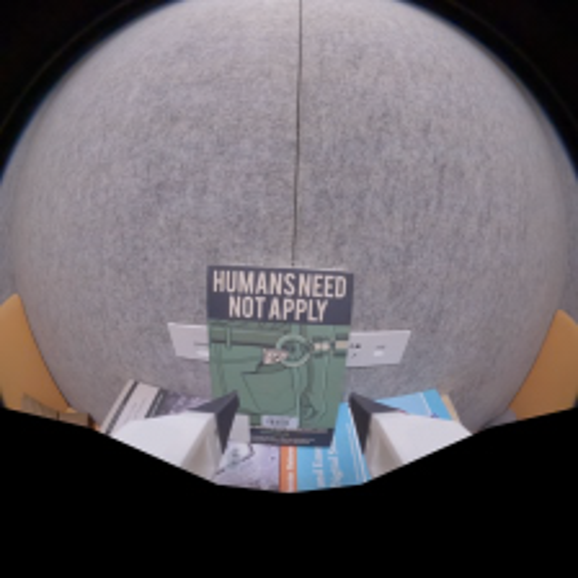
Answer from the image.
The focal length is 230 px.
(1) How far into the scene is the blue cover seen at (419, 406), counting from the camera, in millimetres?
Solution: 263 millimetres
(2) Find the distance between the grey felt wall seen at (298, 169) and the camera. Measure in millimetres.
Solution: 185 millimetres
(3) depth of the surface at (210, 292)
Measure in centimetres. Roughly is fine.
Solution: 20 centimetres
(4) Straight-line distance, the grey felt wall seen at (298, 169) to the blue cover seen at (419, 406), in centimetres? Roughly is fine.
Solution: 35 centimetres
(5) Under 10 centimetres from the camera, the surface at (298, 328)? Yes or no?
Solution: no
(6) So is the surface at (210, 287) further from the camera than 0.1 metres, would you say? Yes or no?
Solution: yes
